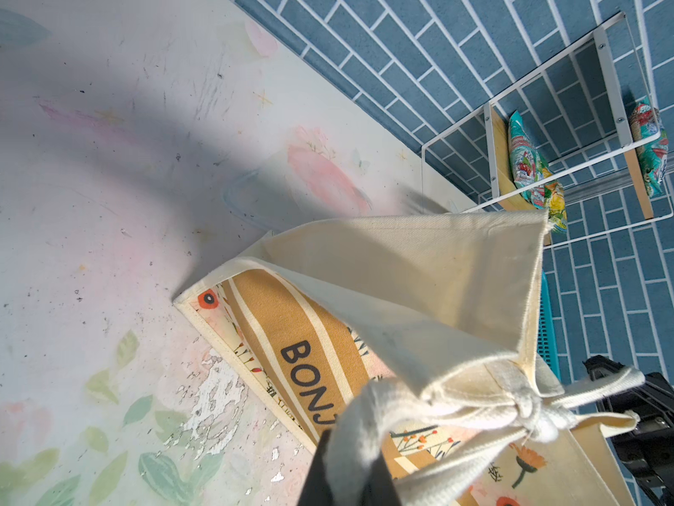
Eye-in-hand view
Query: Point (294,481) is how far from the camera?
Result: 33.4 cm
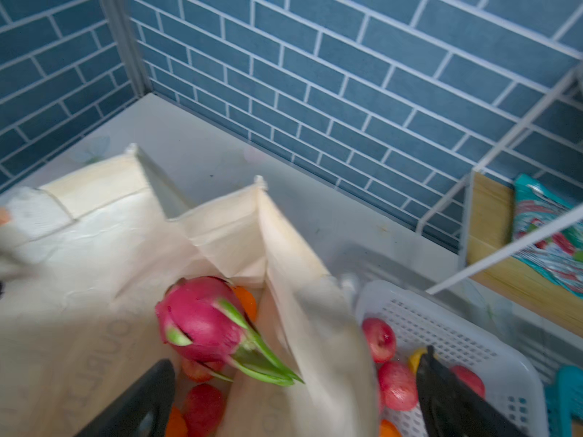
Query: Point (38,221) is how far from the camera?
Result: 19.5 cm
